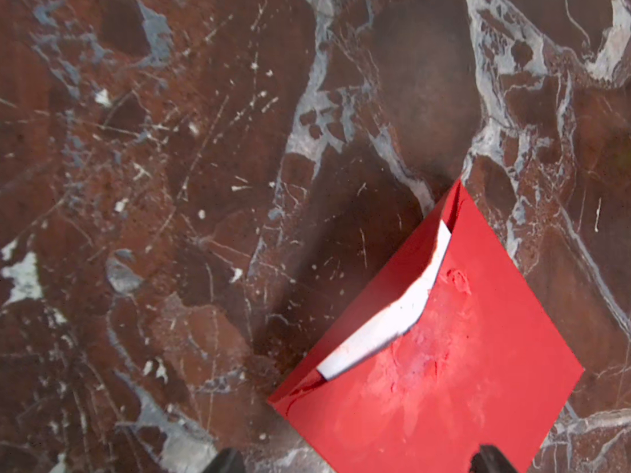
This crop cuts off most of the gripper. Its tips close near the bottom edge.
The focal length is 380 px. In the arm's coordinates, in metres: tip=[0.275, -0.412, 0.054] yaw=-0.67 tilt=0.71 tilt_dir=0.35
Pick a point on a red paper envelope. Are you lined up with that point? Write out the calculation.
Red paper envelope: pixel (401, 392)
Spot straight below the gripper: (316, 425)
Gap right in the image ~ 0.031 m
Gap up in the image ~ 0.007 m
Image right, in the arm's axes = (cos(yaw), sin(yaw)) = (cos(-0.67), sin(-0.67)) = (0.784, -0.621)
Image up, in the arm's axes = (-sin(yaw), cos(yaw)) = (0.621, 0.784)
Move = gap right * image right + gap up * image up = 0.031 * (0.784, -0.621) + 0.007 * (0.621, 0.784) = (0.029, -0.014) m
Target = tip + move = (0.275, -0.412) + (0.029, -0.014) = (0.304, -0.426) m
Distance to move = sqrt(0.029**2 + (-0.014)**2) = 0.032 m
Lined up (within 0.02 m)? 0.032 >= 0.02, so no
